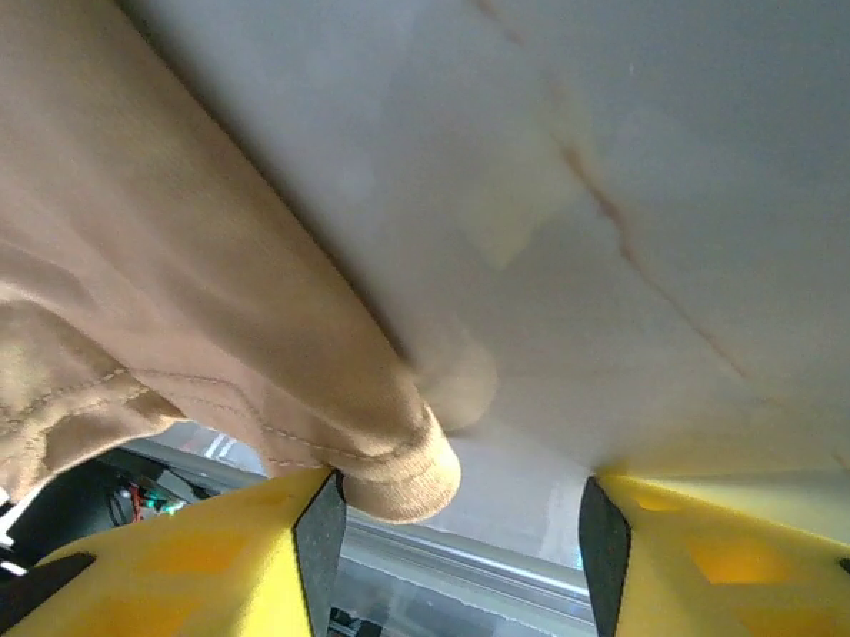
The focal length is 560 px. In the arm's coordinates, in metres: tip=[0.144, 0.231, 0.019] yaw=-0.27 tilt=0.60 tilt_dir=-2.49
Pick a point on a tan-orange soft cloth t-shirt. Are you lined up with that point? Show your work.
Tan-orange soft cloth t-shirt: at (166, 293)
Where the gripper would land, going straight down: (483, 443)
Gap right in the picture ~ -0.046 m
Gap up in the picture ~ 0.032 m
Picture right, in the arm's axes = (cos(yaw), sin(yaw)) = (cos(-0.27), sin(-0.27)) = (0.964, -0.267)
Picture up, in the arm's axes = (-sin(yaw), cos(yaw)) = (0.267, 0.964)
Move = gap right * picture right + gap up * picture up = -0.046 * (0.964, -0.267) + 0.032 * (0.267, 0.964) = (-0.036, 0.043) m
Target = tip + move = (0.144, 0.231) + (-0.036, 0.043) = (0.108, 0.274) m
Distance to move = sqrt((-0.036)**2 + 0.043**2) = 0.056 m
Lined up (within 0.02 m)? 0.056 >= 0.02, so no
